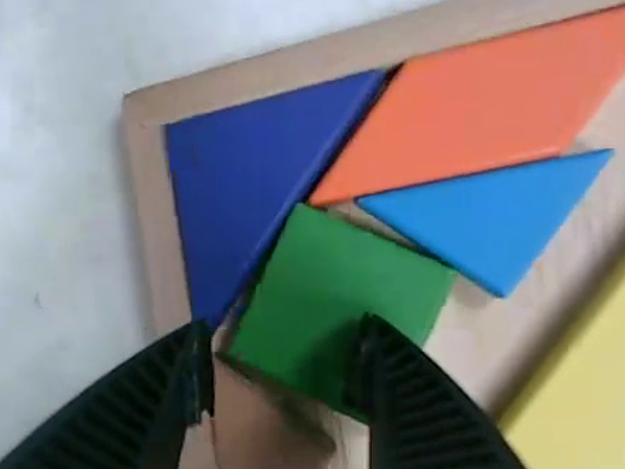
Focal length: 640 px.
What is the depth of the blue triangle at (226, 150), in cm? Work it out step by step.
True span ~ 3.5 cm
Opposite edges: (182, 120), (300, 201)
Span in the image = sqrt((300 - 182)**2 + (201 - 120)**2) = 143 px
Distance from the camera = focal length * true span / span in the image = 640 * 3.5 / 143 = 15.7 cm
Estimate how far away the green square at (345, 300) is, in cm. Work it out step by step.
True span ~ 4.1 cm
Opposite edges: (299, 397), (377, 235)
Span in the image = sqrt((377 - 299)**2 + (397 - 235)**2) = 180 px
Distance from the camera = focal length * true span / span in the image = 640 * 4.1 / 180 = 14.6 cm
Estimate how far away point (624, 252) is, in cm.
14.3
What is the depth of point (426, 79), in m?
0.14
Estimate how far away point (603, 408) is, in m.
0.14
